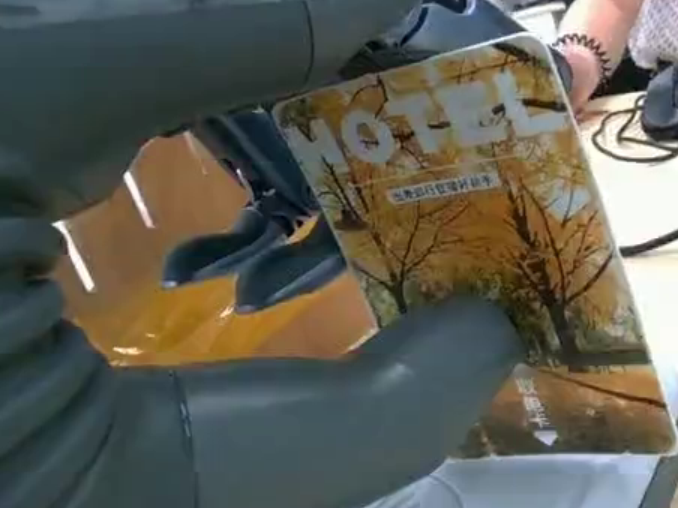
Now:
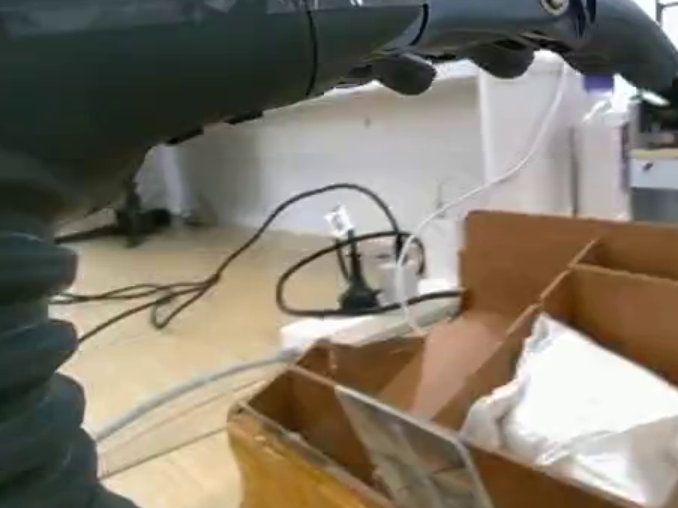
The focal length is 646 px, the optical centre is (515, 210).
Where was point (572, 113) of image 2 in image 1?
out of view
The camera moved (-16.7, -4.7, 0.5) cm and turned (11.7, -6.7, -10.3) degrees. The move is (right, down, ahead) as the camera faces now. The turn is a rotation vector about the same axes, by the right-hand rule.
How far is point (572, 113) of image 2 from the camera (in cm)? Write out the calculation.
Match in image 1: out of view, so can't triangulate
Depth by eye ≈ 58.9 cm
